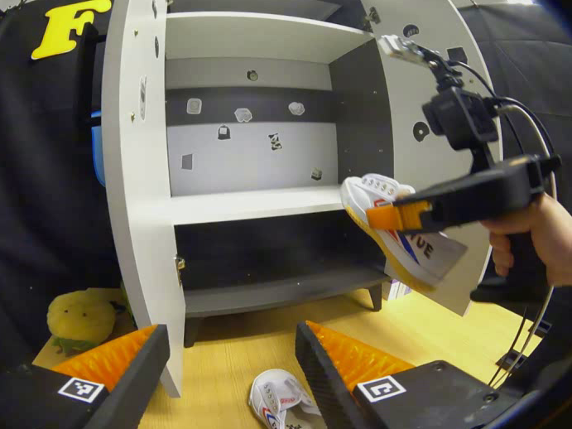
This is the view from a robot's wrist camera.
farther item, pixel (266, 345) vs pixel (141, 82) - Pixel (266, 345)
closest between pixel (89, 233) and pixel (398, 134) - Pixel (398, 134)
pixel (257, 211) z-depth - 0.449 m
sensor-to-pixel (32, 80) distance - 0.452 m
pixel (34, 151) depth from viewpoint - 0.517 m
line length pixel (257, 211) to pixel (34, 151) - 0.752 m
